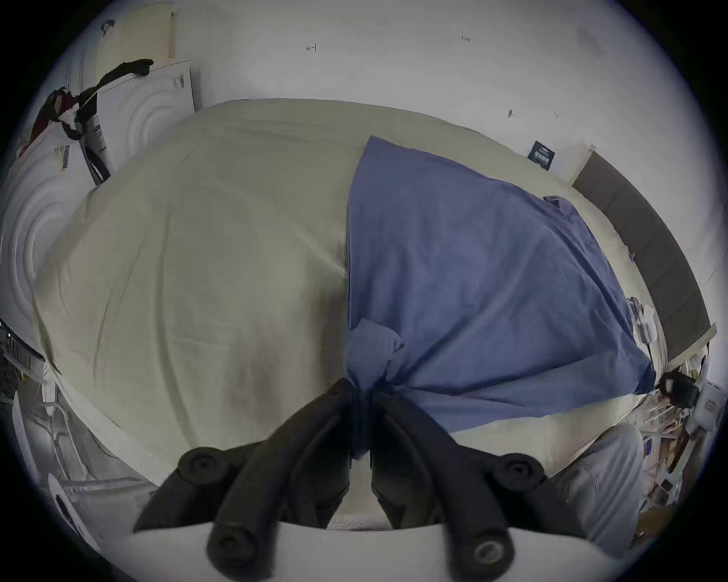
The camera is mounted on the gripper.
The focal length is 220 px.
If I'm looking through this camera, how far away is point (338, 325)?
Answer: 6 in.
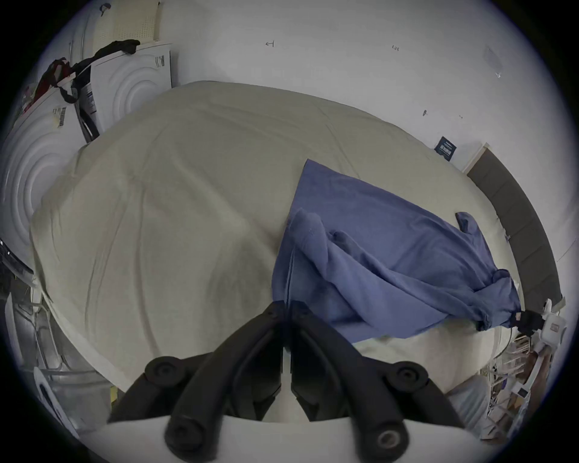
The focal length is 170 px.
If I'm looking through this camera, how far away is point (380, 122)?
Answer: 27 in.
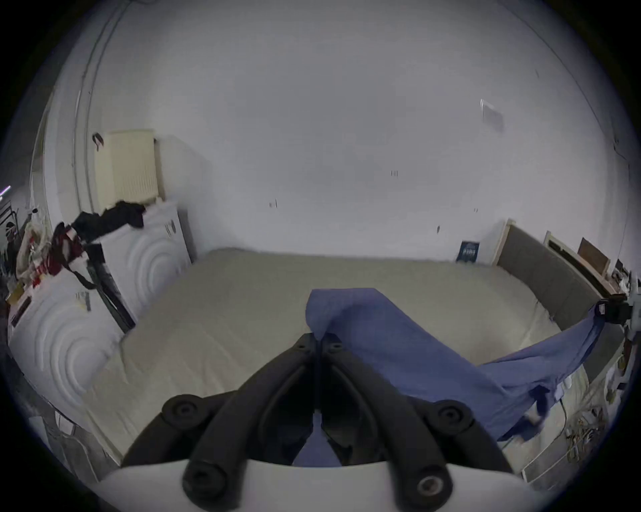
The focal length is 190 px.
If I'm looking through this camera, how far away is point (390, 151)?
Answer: 33 in.
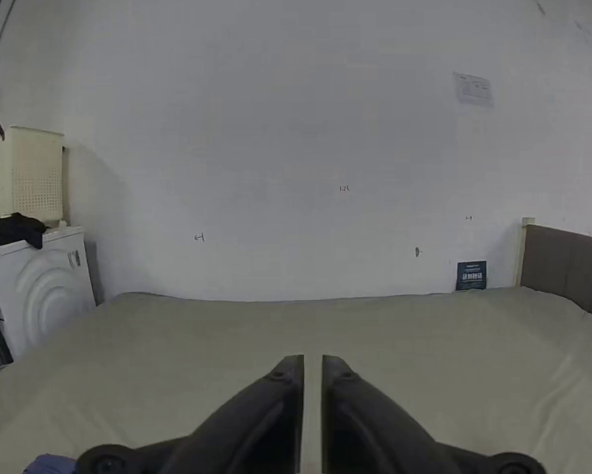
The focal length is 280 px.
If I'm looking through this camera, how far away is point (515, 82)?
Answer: 40 in.
